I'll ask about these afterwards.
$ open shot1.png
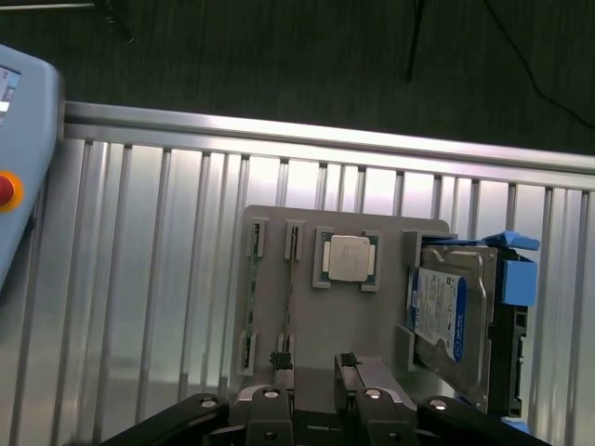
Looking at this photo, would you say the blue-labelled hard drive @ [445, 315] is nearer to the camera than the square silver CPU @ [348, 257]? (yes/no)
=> yes
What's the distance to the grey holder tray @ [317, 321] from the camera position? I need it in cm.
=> 36
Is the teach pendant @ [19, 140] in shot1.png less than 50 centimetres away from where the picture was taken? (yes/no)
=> yes
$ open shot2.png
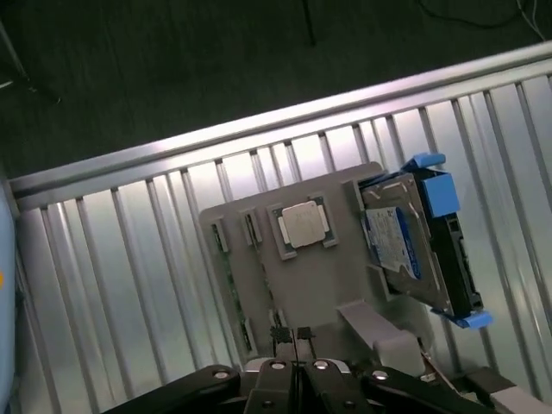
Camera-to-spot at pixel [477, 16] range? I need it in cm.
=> 128
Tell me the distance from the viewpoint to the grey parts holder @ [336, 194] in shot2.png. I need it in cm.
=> 37
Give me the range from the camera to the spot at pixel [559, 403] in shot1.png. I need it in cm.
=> 38
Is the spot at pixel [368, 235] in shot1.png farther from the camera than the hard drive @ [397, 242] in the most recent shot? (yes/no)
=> yes
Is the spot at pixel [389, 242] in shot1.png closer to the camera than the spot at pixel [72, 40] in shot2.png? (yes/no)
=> yes
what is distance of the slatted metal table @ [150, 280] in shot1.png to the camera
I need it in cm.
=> 36
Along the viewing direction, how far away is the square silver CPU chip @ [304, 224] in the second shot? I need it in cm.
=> 36
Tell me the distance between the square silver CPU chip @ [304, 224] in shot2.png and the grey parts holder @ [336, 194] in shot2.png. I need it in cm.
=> 5
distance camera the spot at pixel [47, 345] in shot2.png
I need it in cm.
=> 36
